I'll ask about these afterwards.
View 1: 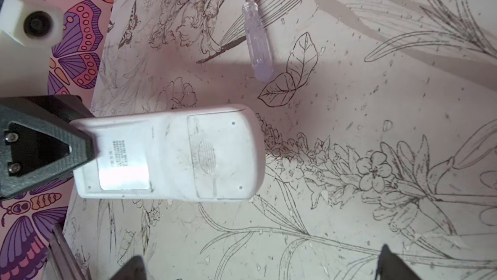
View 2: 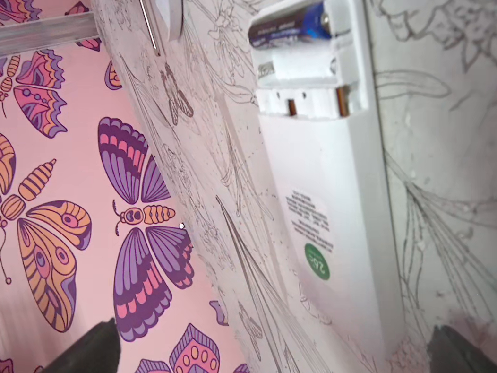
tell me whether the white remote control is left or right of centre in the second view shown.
right
